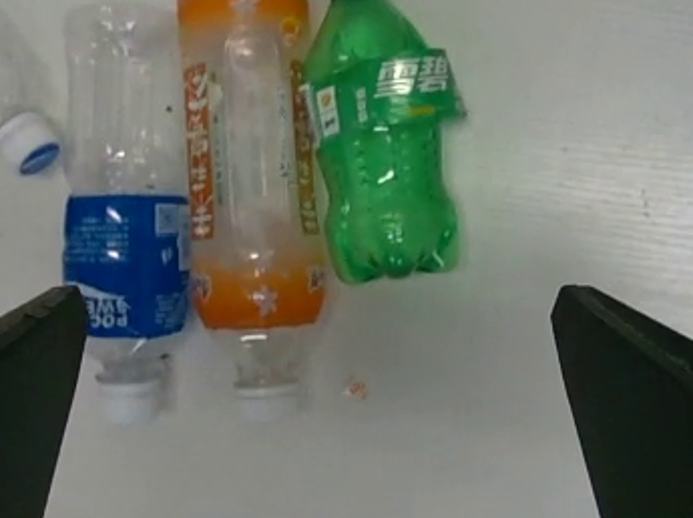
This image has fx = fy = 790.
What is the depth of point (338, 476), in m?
0.397
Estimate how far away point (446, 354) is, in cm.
38.6
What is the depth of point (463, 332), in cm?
38.5
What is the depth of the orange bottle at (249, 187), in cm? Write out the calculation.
Real size ≈ 5.9 cm
Edges: (189, 191), (314, 184)
Size in the image = √((314 − 189)² + (191 − 184)²) = 125 px
Depth = focal length × real size / size in the image = 790 × 5.9 / 125 = 37.3 cm
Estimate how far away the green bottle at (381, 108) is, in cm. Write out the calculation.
Real size ≈ 6.6 cm
Edges: (312, 118), (459, 98)
Size in the image = √((459 − 312)² + (118 − 98)²) = 148 px
Depth = focal length × real size / size in the image = 790 × 6.6 / 148 = 35.2 cm
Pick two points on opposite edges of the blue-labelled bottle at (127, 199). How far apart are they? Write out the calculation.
Real size ≈ 22.9 cm
Edges: (127, 5), (127, 422)
Size in the image = 422 − 5 = 417 px
